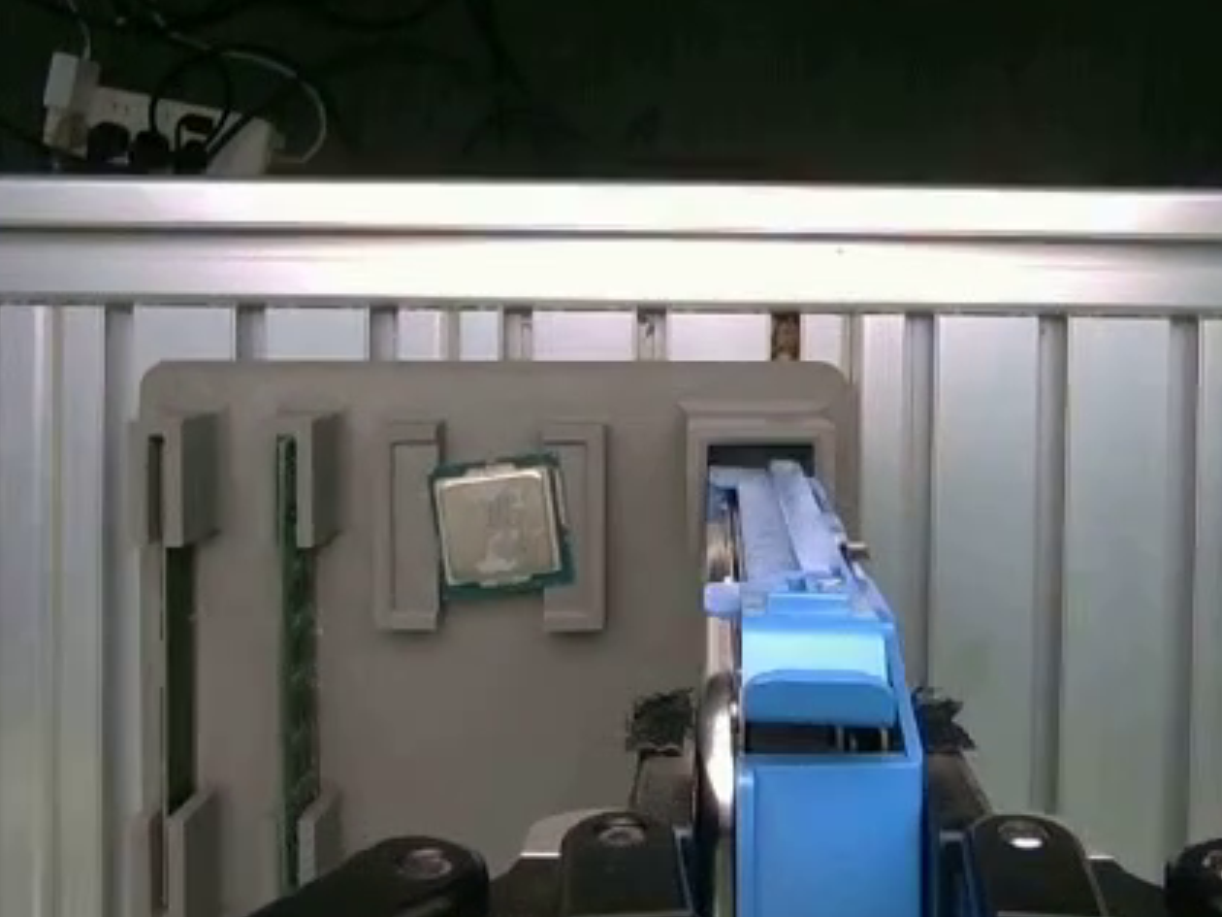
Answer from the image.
Q: How far should the jaws open to grab the processor chip located at [501, 531], in cm? Just the number.
A: 3.5
Q: Camera distance of the power strip located at [82, 103], in cm? Just the number.
A: 113.9
